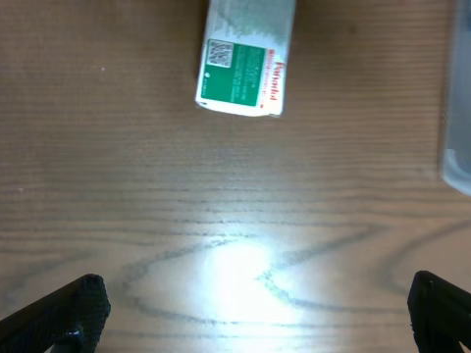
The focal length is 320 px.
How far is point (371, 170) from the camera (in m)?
0.236
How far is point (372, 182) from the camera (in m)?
0.238
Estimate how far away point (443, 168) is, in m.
0.240
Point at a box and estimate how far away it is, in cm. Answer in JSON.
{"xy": [249, 24], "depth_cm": 17.8}
